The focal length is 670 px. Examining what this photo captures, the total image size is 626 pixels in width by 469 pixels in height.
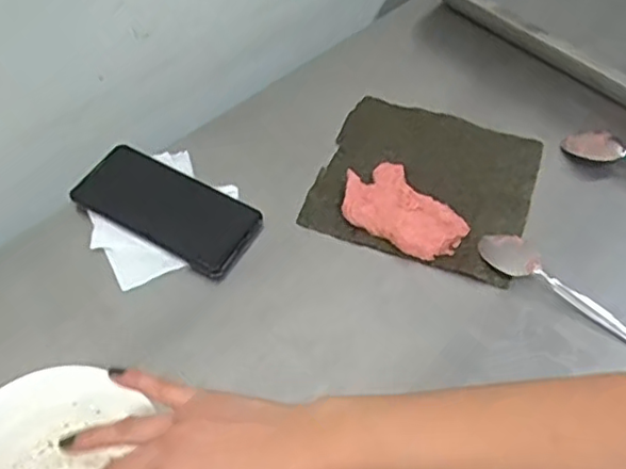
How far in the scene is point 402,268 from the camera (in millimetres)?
569

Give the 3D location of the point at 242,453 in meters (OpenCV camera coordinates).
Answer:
(-0.038, 0.118, 0.359)

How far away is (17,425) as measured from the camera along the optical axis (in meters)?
0.459

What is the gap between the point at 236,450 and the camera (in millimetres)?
360

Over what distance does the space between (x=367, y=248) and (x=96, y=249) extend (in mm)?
237

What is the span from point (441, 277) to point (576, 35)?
0.755m

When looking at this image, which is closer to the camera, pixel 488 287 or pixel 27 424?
pixel 27 424

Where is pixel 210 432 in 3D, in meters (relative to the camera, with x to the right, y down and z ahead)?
(-0.057, 0.109, 0.367)

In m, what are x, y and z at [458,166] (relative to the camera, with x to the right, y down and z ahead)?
(0.140, -0.065, 0.643)

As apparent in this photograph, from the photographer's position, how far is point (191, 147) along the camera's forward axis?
64.9 centimetres

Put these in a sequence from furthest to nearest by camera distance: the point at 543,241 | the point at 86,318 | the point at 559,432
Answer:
the point at 543,241 → the point at 86,318 → the point at 559,432

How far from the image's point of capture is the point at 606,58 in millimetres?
1122

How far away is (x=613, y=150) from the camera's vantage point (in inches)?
24.81

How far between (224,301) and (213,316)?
0.016 metres

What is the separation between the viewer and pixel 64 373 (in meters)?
0.471

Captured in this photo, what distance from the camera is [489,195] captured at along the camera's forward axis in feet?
2.048

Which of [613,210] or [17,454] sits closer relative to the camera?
[17,454]

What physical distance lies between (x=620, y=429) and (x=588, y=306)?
0.271 meters

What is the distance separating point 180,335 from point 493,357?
0.251 m

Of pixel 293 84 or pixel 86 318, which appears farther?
pixel 293 84

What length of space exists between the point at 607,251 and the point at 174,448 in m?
0.414

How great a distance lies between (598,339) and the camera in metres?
0.539

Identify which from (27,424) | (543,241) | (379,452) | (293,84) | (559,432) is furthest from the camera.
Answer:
(293,84)
